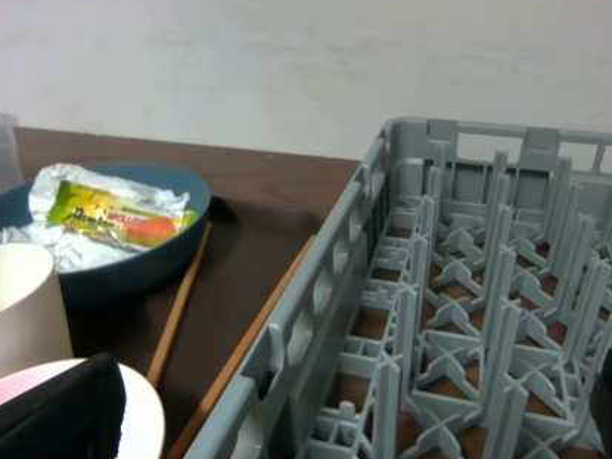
Between the point at (146, 272) and the rack wall at (326, 310), which is at greater depth?
Answer: The point at (146, 272)
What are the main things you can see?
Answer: A grey rack, a dark bowl, wrappers, cups, sticks and a tray.
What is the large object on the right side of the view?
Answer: A grey plastic dish rack.
Quick one: depth of the surface at (350, 310)?
Answer: 33.2 cm
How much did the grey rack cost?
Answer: I can't tell from the photo.
How far away from the viewer does the surface at (366, 14) sit?
Answer: 54.1 cm
